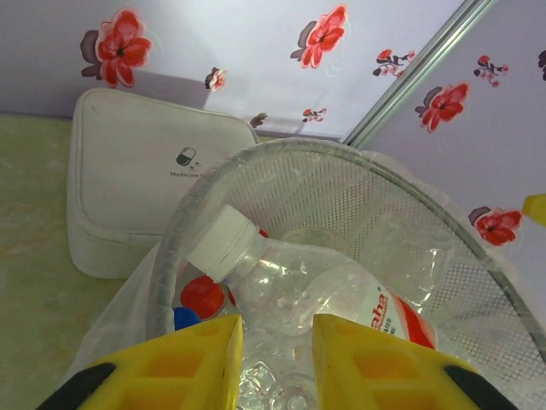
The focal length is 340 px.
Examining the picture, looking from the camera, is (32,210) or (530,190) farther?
(530,190)

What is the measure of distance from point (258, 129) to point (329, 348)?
676mm

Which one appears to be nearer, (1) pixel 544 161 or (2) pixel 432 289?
(2) pixel 432 289

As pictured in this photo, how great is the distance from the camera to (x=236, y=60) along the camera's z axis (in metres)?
0.555

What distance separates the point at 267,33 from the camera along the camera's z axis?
0.539 m

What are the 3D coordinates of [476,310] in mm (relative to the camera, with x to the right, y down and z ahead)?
(159, 83, 260)

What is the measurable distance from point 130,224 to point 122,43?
0.905 feet

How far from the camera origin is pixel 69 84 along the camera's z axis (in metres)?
0.474

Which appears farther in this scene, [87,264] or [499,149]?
[499,149]

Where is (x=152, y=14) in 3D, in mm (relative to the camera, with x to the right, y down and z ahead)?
(-161, -254, 444)

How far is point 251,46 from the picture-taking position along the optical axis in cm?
54.5

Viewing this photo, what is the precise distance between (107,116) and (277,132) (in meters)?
0.408

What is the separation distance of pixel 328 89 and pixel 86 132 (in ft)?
1.604

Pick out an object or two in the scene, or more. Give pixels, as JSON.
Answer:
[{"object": "white-capped bottle", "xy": [328, 295]}]

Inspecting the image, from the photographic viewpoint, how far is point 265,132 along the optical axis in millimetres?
727

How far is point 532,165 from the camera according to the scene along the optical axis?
607 mm

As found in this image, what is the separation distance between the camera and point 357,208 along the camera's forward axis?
282 mm

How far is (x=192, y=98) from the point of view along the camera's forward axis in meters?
0.583
